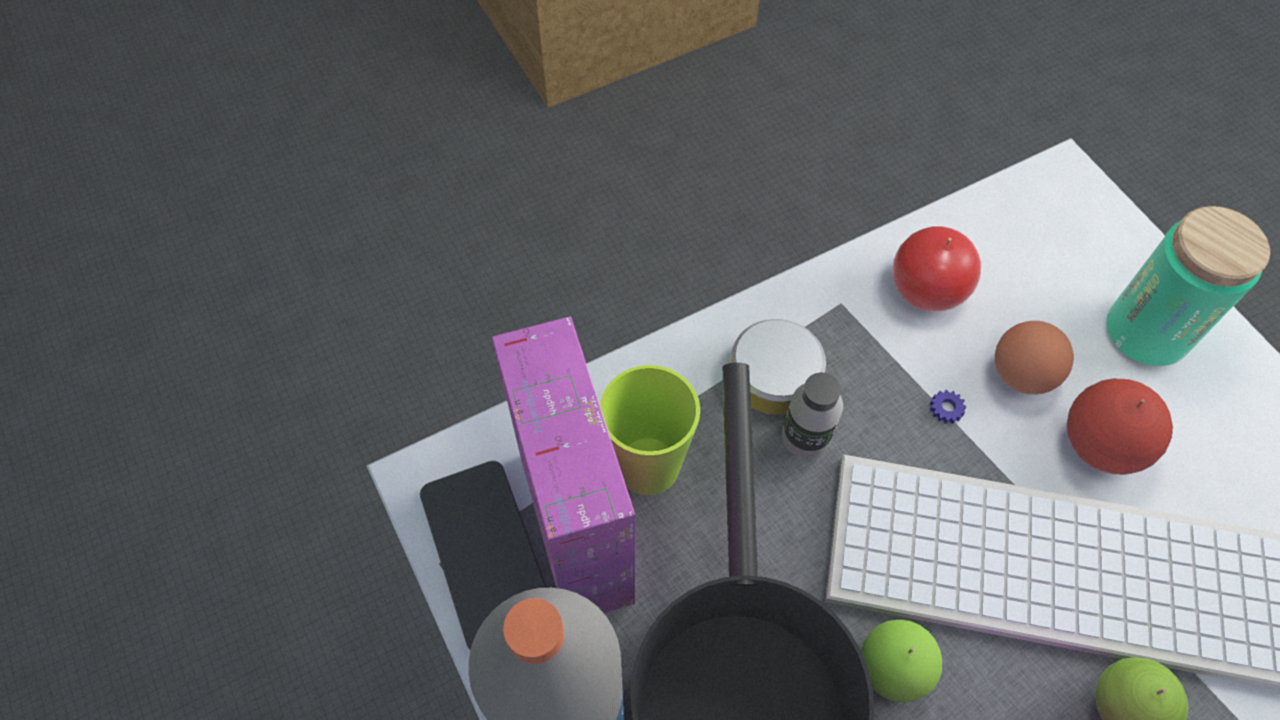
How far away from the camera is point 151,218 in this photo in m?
2.067

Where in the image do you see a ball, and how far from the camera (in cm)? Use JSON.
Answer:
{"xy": [1034, 357], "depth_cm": 89.0}

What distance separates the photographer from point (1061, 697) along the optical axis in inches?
31.84

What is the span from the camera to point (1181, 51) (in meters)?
2.307

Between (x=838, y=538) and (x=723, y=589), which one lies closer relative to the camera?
(x=723, y=589)

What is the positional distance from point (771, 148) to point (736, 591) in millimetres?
1531

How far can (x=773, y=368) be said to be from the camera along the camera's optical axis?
91.2 centimetres

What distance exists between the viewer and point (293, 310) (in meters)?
1.963

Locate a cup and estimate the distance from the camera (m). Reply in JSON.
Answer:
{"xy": [650, 424], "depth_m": 0.892}

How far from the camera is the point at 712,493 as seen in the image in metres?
0.891

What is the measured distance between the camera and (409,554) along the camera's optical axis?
864 millimetres

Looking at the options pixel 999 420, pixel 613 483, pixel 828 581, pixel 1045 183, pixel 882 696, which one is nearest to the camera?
pixel 613 483

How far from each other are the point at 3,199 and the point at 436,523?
172.4cm

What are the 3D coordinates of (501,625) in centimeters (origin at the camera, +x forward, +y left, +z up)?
(56.6, 7.6, -14.6)

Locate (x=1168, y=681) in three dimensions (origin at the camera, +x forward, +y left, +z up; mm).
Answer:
(760, -392, -238)

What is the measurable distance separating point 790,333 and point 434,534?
360mm

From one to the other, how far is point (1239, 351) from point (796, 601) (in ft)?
1.712

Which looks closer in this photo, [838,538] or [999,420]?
[838,538]

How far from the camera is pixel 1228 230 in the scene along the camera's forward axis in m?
0.848
